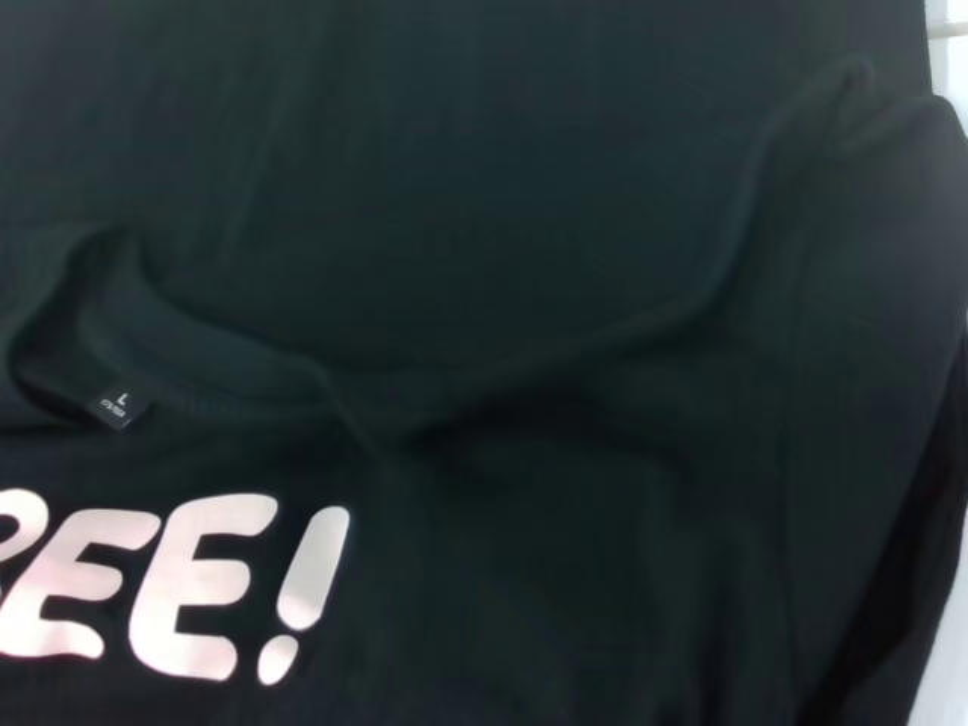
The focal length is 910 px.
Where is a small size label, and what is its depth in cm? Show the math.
Location: (115, 406)
Edge pixels: (103, 421), (134, 390)
Size in pixels = sqrt((134 - 103)^2 + (421 - 390)^2) = 44 px
Actual size ≈ 1.5 cm
Distance = focal length * actual size / size in pixels = 910 * 1.5 / 44 = 31.0 cm
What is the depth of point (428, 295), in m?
0.296
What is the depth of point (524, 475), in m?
0.258
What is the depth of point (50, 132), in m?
0.406
